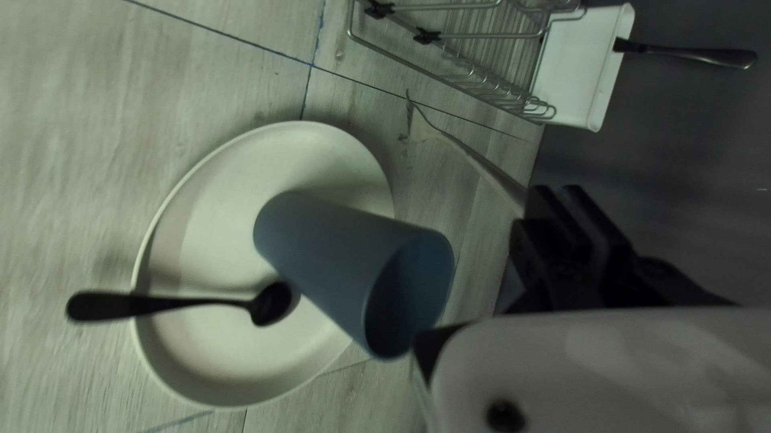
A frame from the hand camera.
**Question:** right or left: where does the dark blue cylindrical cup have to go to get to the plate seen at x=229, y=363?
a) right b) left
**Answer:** b

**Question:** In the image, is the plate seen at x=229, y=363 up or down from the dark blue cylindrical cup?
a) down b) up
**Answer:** a

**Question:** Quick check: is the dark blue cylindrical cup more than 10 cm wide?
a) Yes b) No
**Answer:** b

